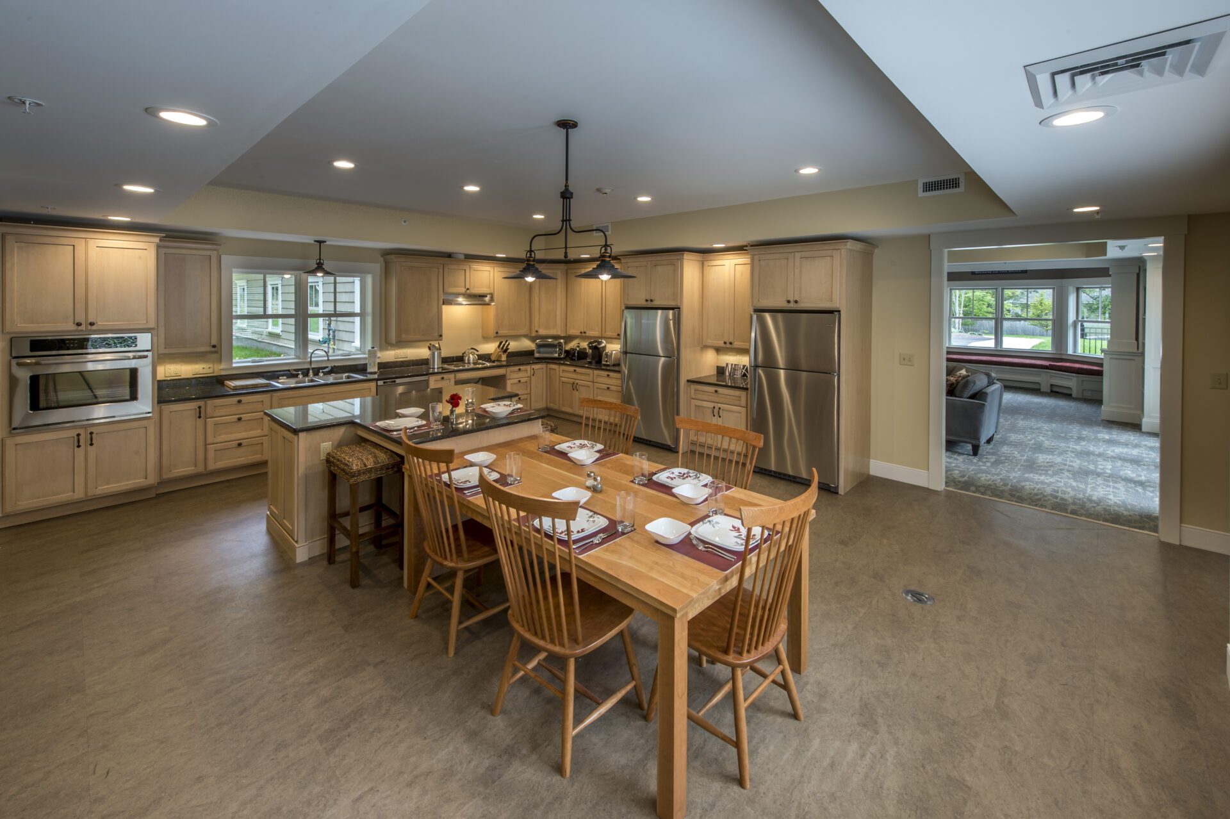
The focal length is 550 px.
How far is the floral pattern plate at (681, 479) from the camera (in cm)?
289.8
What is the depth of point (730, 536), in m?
2.246
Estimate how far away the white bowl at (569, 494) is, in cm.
267.2
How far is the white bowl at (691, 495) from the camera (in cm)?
265.0
